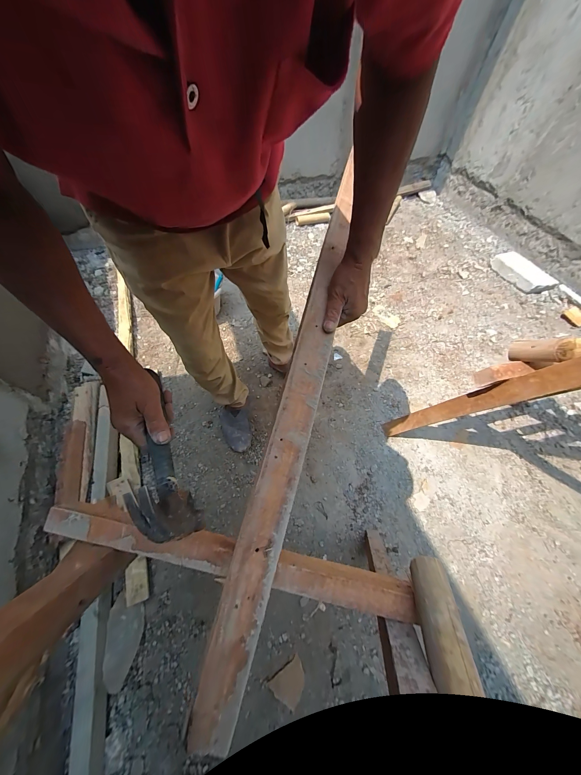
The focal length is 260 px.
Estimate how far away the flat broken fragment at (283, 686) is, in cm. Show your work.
Edge pixels: (301, 661), (271, 691)
Physical size ≈ 11.8 cm
Size in the image = √((301 − 271)² + (691 − 661)²) = 42 px
Distance = focal length × physical size / size in the image = 260 × 11.8 / 42 = 73.0 cm
